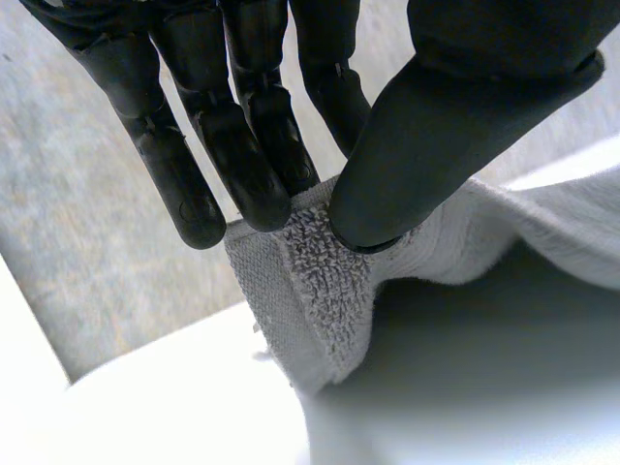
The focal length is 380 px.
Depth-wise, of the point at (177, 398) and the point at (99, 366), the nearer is the point at (177, 398).
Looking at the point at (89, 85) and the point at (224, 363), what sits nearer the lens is the point at (224, 363).
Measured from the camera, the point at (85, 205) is 0.577 m away.
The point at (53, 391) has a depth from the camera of 0.527 m.
